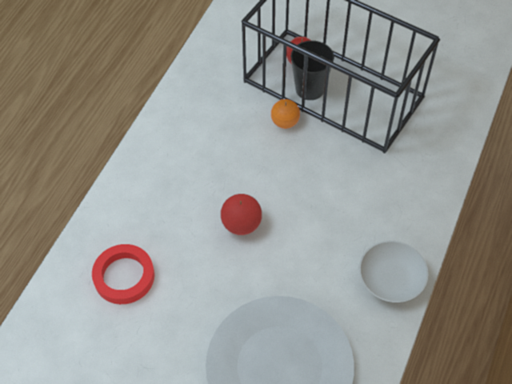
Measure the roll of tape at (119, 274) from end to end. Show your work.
Real size ≈ 11.0 cm
Edge pixels: (93, 284), (152, 264)
Size in pixels = √((152 - 93)² + (284 - 264)²) = 62 px
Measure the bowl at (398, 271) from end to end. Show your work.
Real size ≈ 12.3 cm
Edge pixels: (359, 271), (427, 271)
Size in pixels = 427 - 359 = 68 px
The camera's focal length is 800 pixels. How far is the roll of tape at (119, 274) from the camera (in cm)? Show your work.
Depth = focal length · real size / size in pixels = 800 · 11.0 / 62 = 141.9 cm
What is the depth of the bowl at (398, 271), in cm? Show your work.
Depth = focal length · real size / size in pixels = 800 · 12.3 / 68 = 144.7 cm
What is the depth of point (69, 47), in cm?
287.9
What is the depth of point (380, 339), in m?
1.401
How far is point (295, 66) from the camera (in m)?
1.608
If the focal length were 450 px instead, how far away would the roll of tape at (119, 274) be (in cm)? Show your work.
Depth = focal length · real size / size in pixels = 450 · 11.0 / 62 = 79.8 cm
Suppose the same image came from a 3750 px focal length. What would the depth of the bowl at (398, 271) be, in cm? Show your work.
Depth = focal length · real size / size in pixels = 3750 · 12.3 / 68 = 678.3 cm
